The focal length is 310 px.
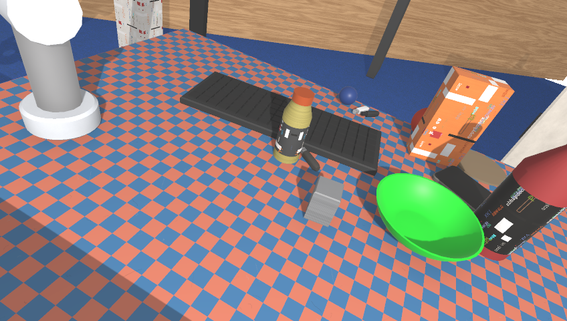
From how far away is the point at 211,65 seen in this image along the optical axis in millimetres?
691

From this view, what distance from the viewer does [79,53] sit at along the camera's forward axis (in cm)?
199.1

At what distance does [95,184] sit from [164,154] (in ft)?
0.316

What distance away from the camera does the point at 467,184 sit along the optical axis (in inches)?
21.63

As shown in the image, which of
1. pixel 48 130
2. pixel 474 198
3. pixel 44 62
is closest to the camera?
pixel 44 62

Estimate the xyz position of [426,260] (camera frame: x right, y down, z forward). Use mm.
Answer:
(186, 131, 410)

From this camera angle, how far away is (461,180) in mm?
553

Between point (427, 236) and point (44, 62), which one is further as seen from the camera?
point (427, 236)

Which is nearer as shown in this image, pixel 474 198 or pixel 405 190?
pixel 405 190

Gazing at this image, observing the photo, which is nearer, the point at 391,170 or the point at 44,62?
the point at 44,62

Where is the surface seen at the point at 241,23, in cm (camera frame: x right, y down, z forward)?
(-36.0, -118.3, 270.5)

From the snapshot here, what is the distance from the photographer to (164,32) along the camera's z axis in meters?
2.513

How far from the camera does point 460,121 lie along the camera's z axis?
53.4 centimetres

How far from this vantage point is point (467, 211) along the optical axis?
44.7 centimetres

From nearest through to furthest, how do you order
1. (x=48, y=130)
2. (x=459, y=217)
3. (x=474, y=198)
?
(x=48, y=130)
(x=459, y=217)
(x=474, y=198)

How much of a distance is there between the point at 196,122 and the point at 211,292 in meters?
0.295

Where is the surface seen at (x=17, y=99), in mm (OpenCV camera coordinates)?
(-395, -90, 468)

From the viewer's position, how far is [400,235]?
1.243 ft

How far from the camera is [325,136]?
548mm

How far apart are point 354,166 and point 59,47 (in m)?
0.434

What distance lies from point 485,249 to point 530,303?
76 mm

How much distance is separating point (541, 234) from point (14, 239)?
2.325 ft

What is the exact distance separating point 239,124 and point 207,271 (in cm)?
27.5
